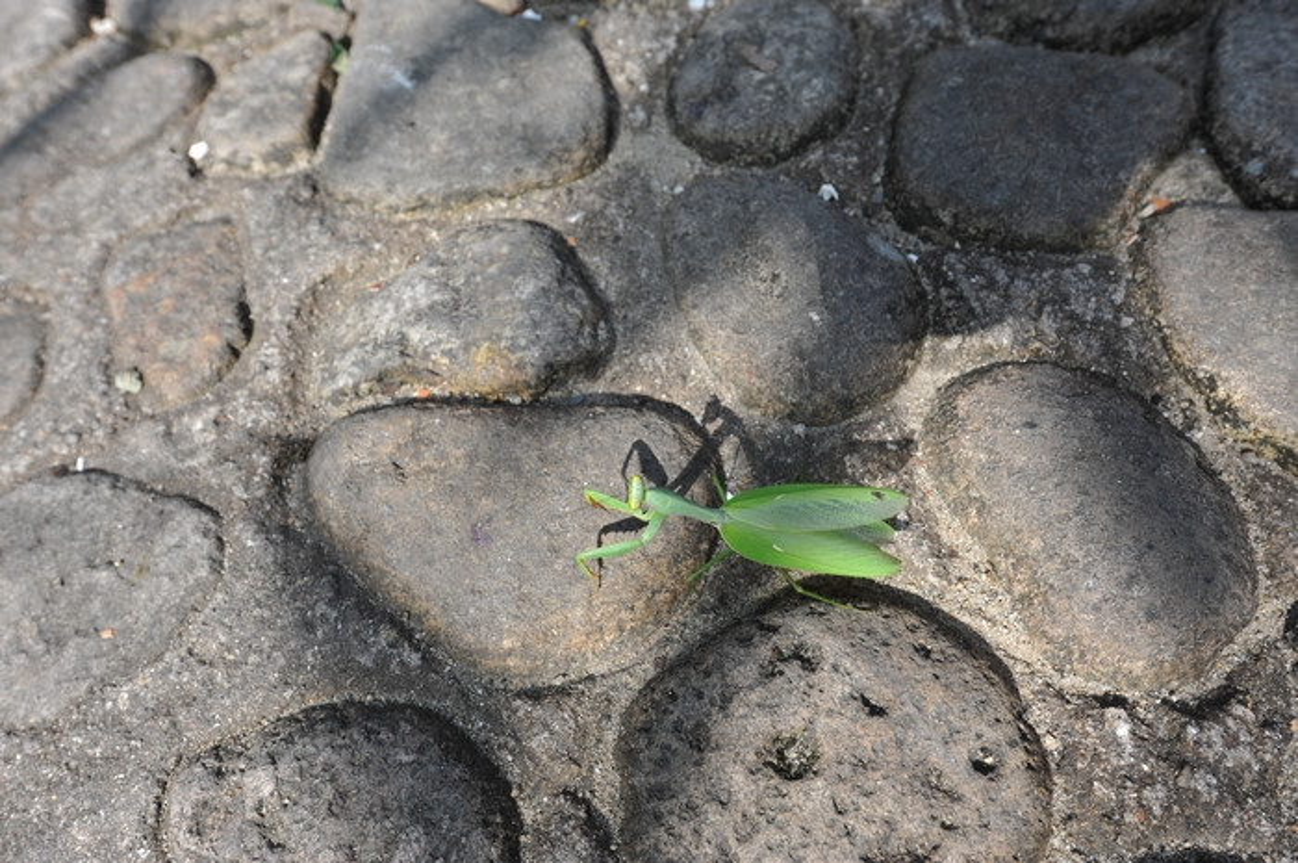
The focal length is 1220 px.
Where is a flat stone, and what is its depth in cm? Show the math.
Position in the image: (507, 528)
Endpoints: (306, 479), (699, 565)
Span in pixels = sqrt((699 - 306)^2 + (565 - 479)^2) = 402 px
Physical span ≈ 10.3 cm
Distance from the camera = focal length * physical span / span in pixels = 1220 * 10.3 / 402 = 31.3 cm
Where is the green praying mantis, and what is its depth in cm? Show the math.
Position in the image: (770, 528)
Endpoints: (588, 502), (892, 535)
Span in pixels = sqrt((892 - 588)^2 + (535 - 502)^2) = 306 px
Physical span ≈ 7.5 cm
Distance from the camera = focal length * physical span / span in pixels = 1220 * 7.5 / 306 = 29.9 cm
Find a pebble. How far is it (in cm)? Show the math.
Position in the image: (1093, 524)
Endpoints: (963, 379), (1215, 654)
Span in pixels = sqrt((1215 - 963)^2 + (654 - 379)^2) = 373 px
Physical span ≈ 9.2 cm
Distance from the camera = focal length * physical span / span in pixels = 1220 * 9.2 / 373 = 30.1 cm
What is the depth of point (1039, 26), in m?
0.382
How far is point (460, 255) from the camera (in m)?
0.355
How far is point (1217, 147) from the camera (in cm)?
35.4
